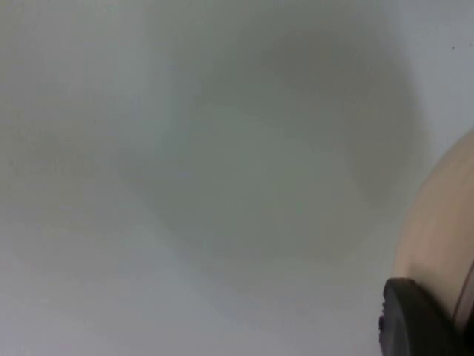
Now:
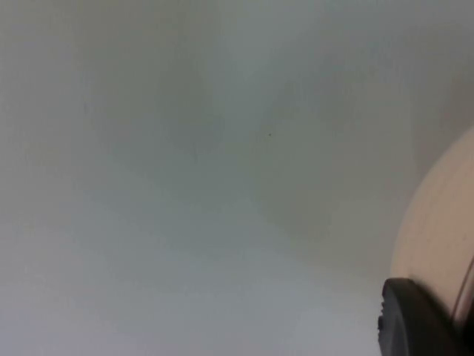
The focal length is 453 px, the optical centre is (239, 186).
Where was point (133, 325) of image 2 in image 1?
out of view
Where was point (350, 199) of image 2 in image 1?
[207, 159]
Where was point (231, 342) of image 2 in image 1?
[141, 342]
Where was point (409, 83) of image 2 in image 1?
[223, 22]
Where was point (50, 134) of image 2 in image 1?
out of view
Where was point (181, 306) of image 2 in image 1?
[75, 331]
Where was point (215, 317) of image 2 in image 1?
[115, 327]
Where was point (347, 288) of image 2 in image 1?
[235, 244]
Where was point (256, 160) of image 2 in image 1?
[94, 154]
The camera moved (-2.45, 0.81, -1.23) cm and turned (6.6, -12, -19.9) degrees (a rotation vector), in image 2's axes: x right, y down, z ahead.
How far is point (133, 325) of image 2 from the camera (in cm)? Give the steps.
Match in image 1: out of view, so can't triangulate
Depth by eye ~ 22.5 cm
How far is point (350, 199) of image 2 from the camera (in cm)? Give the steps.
Match in image 1: (207, 159)
Lens distortion: small
Without the rotation = (207, 159) rotated by (-6.6, 12, 19.9) degrees = (303, 218)
Shift in x = 303 - 350 = -47 px
Pixels from centre = 303 - 239 = 64 px
Depth = (focal length * move right - pixels from centre * move ahead) / shift = (453 * (-2.45) - 64 * (-1.23)) / (-47) = (-1109.85 - (-78.72)) / (-47) = -1031.13 / (-47) = 21.9 cm
